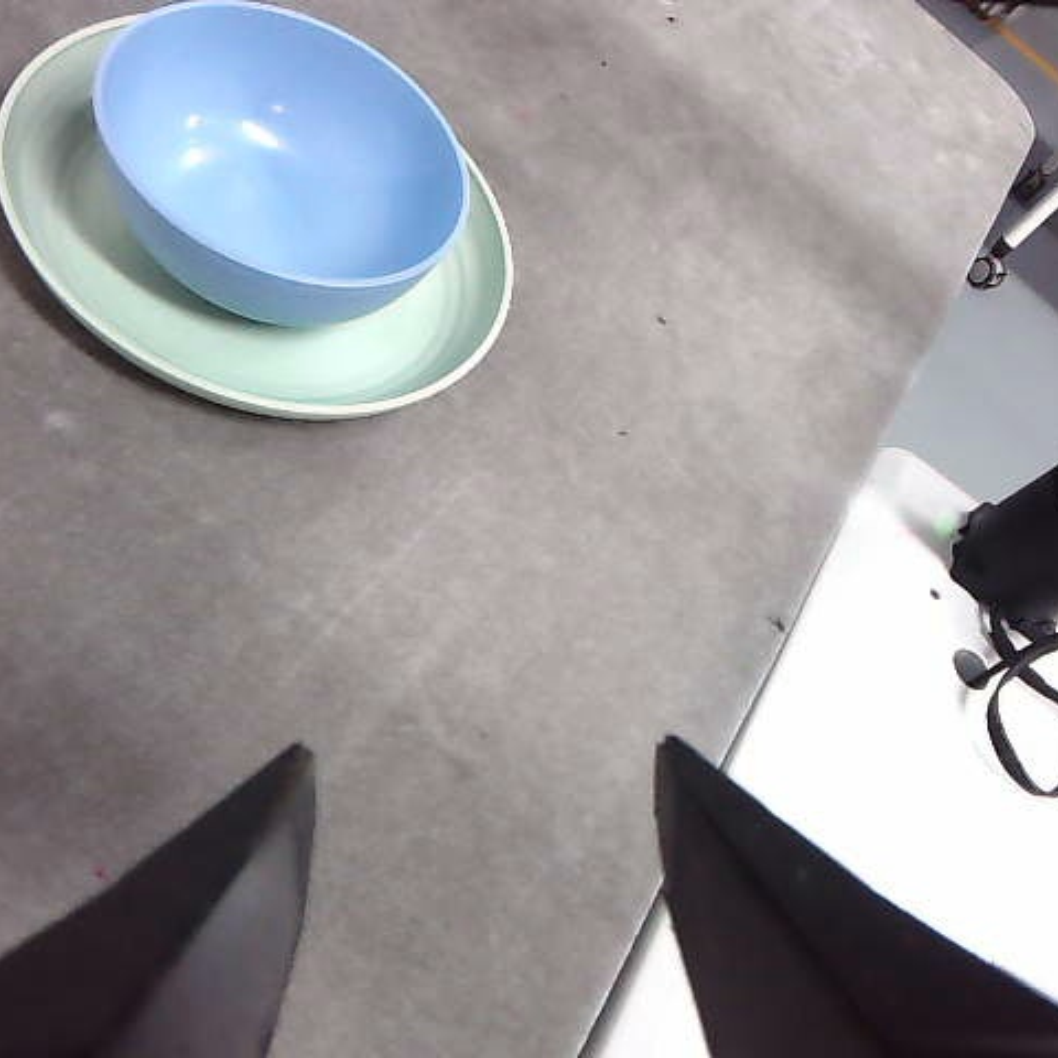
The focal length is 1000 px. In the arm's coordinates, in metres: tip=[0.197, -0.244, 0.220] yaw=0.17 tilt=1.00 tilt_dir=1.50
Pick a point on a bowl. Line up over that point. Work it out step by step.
Bowl: pixel (278, 155)
Going straight down, the gripper lands at: (247, 1021)
Gap right in the picture ≈ -0.034 m (as if seen from straight overhead; perspective puts the point's pixel right of the landing spot)
Gap up in the picture ≈ 0.326 m
Picture right, in the arm's axes = (cos(yaw), sin(yaw)) = (cos(0.17), sin(0.17)) = (0.986, 0.169)
Picture up, in the arm's axes = (-sin(yaw), cos(yaw)) = (-0.169, 0.986)
Move = gap right · picture right + gap up · picture up = -0.034 · (0.986, 0.169) + 0.326 · (-0.169, 0.986) = (-0.089, 0.316) m
New position = tip + move = (0.197, -0.244) + (-0.089, 0.316) = (0.108, 0.072) m
Length of the move = √((-0.089)² + 0.316²) = 0.328 m
Lined up already (within 0.02 m)? 0.328 ≥ 0.02, so no
